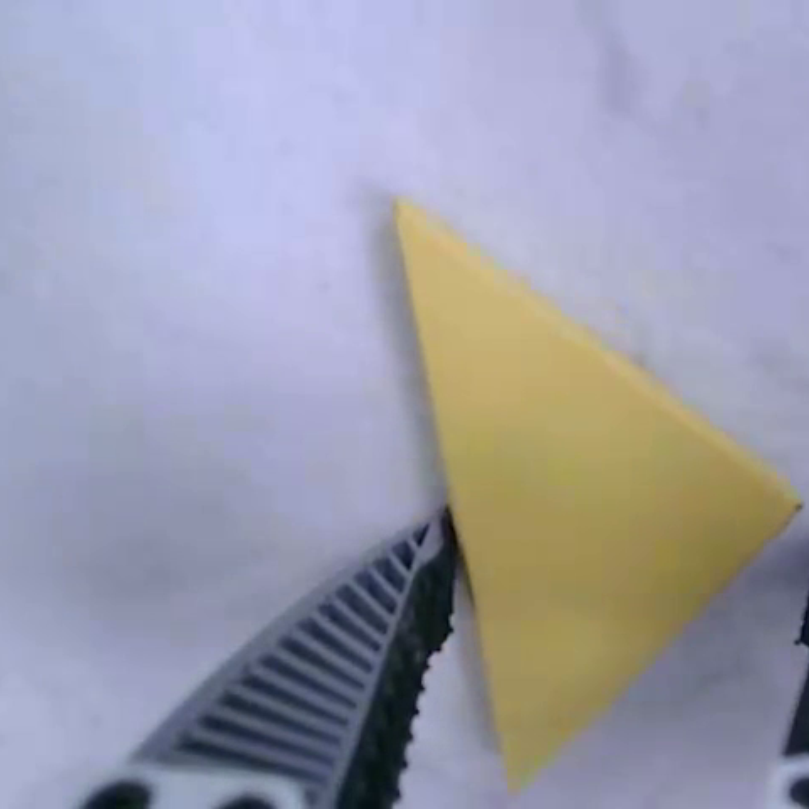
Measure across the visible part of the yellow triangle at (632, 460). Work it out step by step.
Physical span ≈ 4.3 cm
Edge pixels: (451, 497), (730, 440)
Span in pixels = sqrt((730 - 451)^2 + (497 - 440)^2) = 285 px
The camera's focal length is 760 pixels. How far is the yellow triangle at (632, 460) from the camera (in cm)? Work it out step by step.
Depth = focal length * physical span / span in pixels = 760 * 4.3 / 285 = 11.5 cm
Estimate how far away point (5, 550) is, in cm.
12.8
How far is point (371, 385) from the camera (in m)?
0.12
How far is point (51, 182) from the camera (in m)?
0.11
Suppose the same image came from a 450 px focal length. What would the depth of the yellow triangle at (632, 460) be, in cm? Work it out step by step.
Depth = focal length * physical span / span in pixels = 450 * 4.3 / 285 = 6.8 cm
